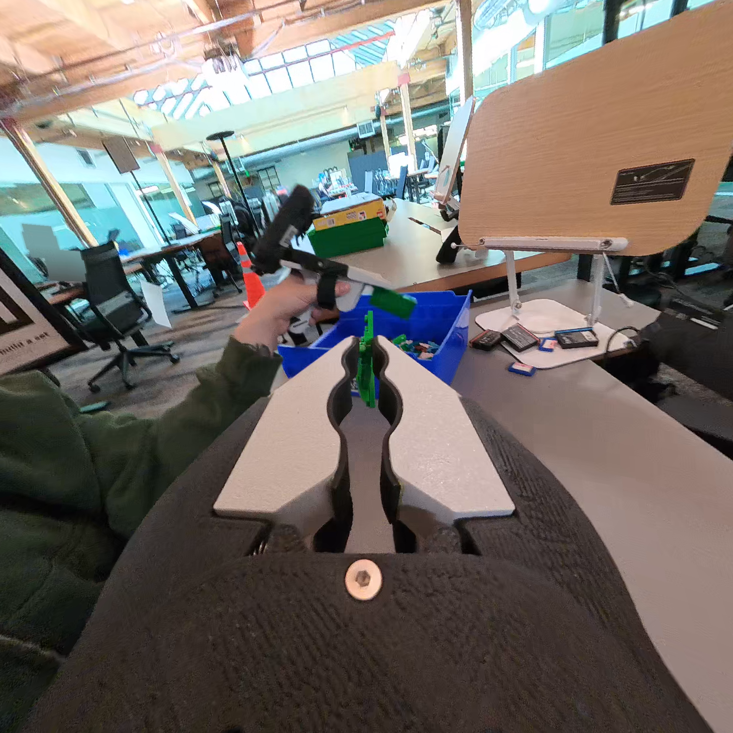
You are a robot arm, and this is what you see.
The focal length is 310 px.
1. is the spot at pixel 221,73 further away than 10000 mm from cam
no
2. is the spot at pixel 542,121 further away than 300 mm from cam
yes
3. is the spot at pixel 670,78 further away than 140 mm from cam
yes
4. is the spot at pixel 515,227 further away than 800 mm from cam
no
5. is the spot at pixel 144,31 further away than 2000 mm from cam
yes
6. is the spot at pixel 716,564 further away than 200 mm from cam
yes
